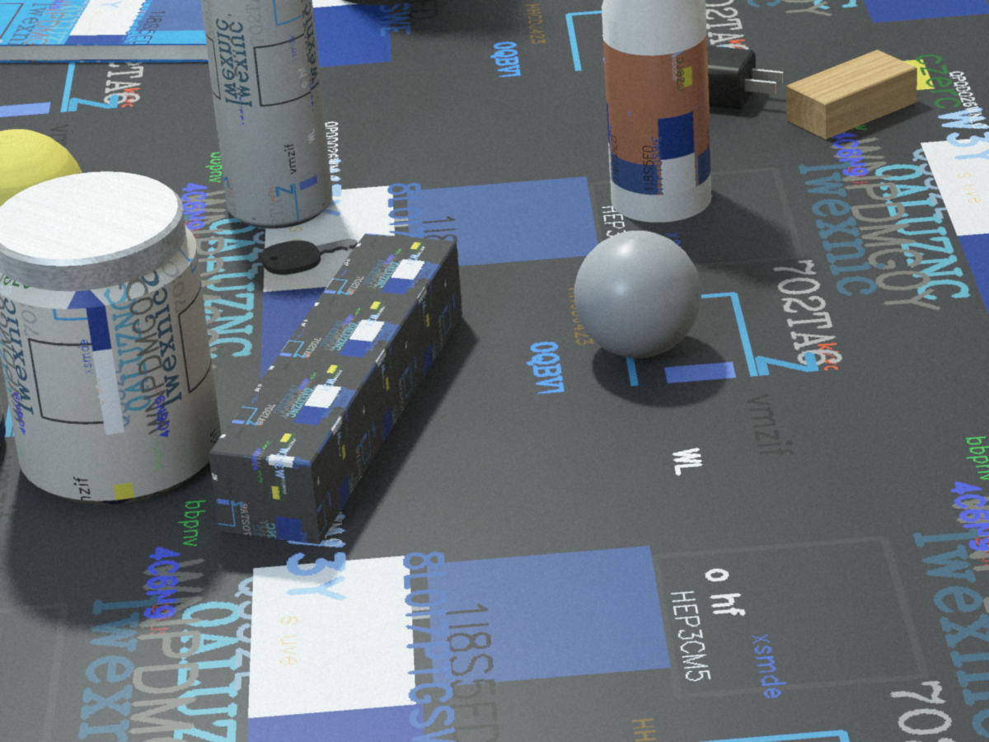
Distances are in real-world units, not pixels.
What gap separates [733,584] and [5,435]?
0.337 meters

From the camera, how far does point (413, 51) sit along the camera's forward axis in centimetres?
161.5

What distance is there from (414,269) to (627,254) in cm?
9.9

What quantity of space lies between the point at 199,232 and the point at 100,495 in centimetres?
24.9

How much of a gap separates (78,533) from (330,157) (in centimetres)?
34.9

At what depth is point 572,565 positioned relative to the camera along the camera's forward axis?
1179 mm

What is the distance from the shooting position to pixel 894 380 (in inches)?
50.58

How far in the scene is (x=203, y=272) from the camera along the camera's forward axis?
55.55 inches

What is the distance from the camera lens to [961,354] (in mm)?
1300

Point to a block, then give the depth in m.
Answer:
(851, 94), 1.487 m

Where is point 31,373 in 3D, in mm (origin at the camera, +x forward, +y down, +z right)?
(1209, 1, -191)

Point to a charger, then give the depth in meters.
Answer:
[737,77], 1.513 meters

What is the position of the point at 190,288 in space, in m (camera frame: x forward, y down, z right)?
(1.214, -0.034, -0.126)

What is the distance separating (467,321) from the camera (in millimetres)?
1354

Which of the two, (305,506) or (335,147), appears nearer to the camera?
(305,506)

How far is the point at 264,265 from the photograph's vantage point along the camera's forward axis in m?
1.410

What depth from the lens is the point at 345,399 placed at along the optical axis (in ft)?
4.013

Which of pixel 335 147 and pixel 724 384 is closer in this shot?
pixel 724 384

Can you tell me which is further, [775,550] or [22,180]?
[22,180]
